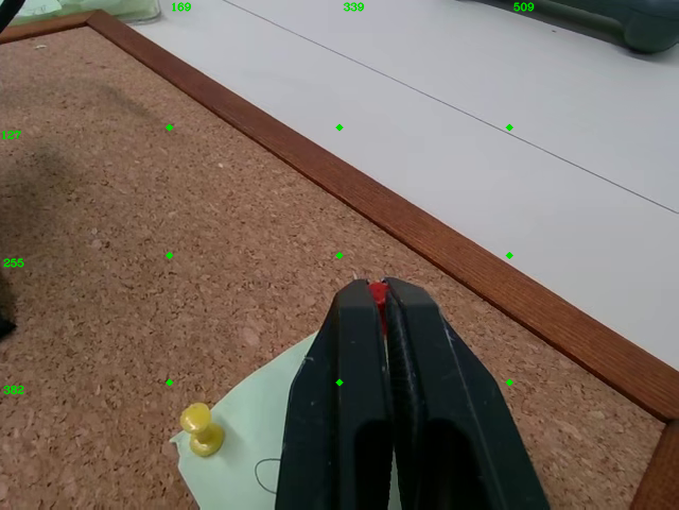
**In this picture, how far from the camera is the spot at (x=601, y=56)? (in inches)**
approximately 12.0 in

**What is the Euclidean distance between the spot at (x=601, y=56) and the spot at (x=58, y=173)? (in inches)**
approximately 14.0 in

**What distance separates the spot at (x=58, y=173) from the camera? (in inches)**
approximately 6.5 in

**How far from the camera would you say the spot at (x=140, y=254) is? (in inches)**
approximately 5.5 in

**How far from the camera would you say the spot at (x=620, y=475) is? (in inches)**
approximately 3.9 in

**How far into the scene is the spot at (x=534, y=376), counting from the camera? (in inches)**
approximately 4.6 in

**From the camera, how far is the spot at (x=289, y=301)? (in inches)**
approximately 5.1 in

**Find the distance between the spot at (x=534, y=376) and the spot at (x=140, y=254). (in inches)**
approximately 5.0 in

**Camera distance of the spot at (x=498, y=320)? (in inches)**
approximately 5.0 in

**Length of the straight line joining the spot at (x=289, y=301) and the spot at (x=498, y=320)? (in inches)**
approximately 2.5 in

